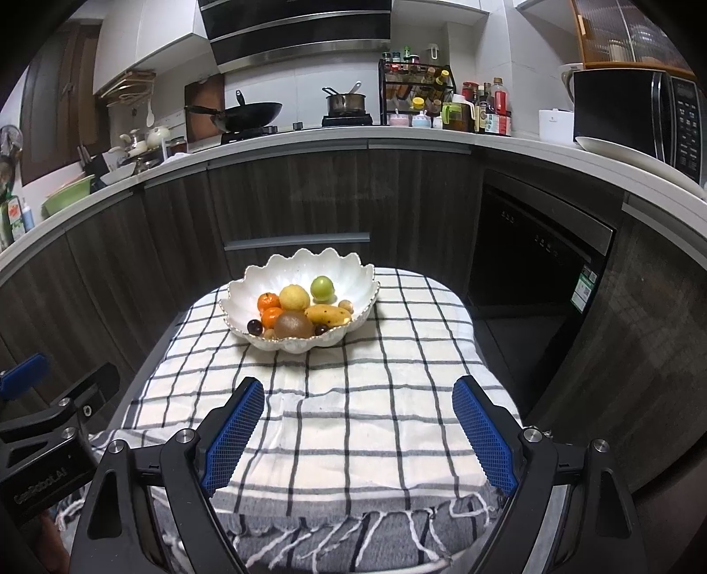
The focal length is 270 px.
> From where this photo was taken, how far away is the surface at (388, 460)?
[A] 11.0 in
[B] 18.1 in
[A] 11.0 in
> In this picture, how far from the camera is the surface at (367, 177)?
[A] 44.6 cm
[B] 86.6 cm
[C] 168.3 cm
[B] 86.6 cm
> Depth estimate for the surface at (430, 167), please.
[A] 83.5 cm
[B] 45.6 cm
[A] 83.5 cm
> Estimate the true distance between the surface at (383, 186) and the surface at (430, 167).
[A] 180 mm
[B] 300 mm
[A] 180 mm
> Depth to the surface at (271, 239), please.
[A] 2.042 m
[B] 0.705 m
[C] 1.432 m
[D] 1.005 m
[D] 1.005 m
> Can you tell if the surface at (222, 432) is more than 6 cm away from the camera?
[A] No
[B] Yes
[B] Yes
